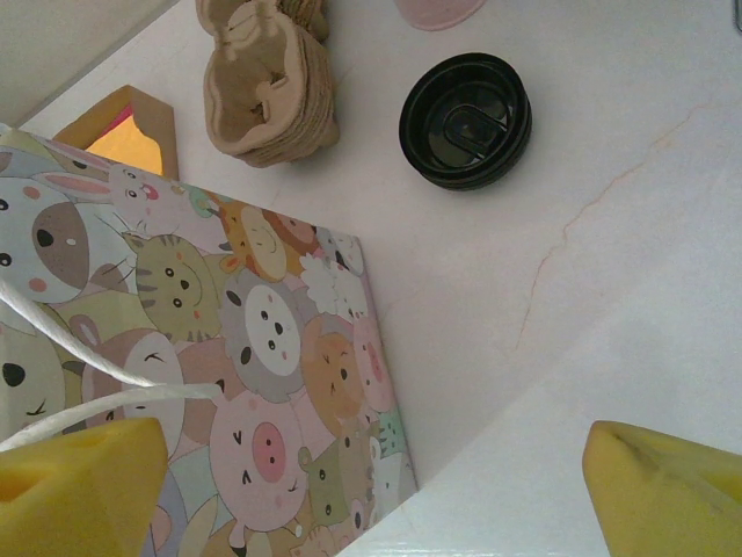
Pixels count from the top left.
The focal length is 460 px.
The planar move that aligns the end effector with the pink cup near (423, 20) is 1.6 inches to the right and 3.7 inches up.
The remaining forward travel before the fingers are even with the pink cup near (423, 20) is 14.1 inches.
